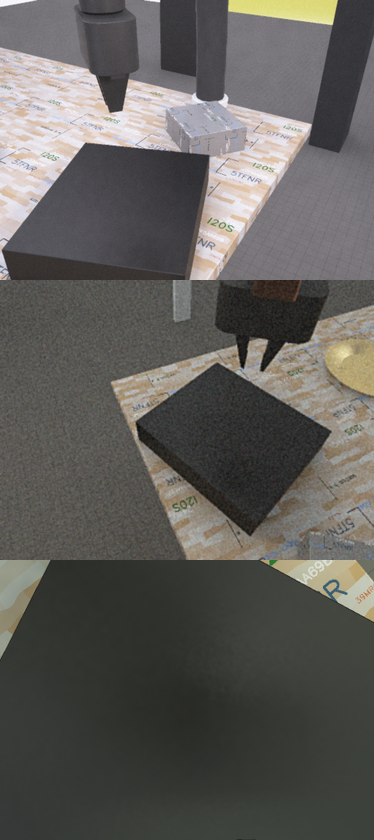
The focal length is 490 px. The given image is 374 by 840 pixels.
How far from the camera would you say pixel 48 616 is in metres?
0.265

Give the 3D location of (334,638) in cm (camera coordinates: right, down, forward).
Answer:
(8.0, -3.3, 26.4)

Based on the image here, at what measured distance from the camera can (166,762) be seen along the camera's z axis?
269mm

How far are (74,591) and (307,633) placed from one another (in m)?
0.128

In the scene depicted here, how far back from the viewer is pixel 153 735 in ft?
0.879

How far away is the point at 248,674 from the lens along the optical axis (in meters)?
0.266

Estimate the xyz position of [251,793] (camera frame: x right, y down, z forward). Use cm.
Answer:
(3.5, 5.2, 27.0)

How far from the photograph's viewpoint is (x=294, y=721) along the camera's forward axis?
0.267m

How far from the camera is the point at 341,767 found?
26.8 centimetres

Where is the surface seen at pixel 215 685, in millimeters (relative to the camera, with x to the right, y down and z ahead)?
(15, -8, 266)

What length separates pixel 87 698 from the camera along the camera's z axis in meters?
0.267

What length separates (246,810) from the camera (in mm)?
270

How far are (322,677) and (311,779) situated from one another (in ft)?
0.185

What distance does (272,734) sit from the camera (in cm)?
26.8
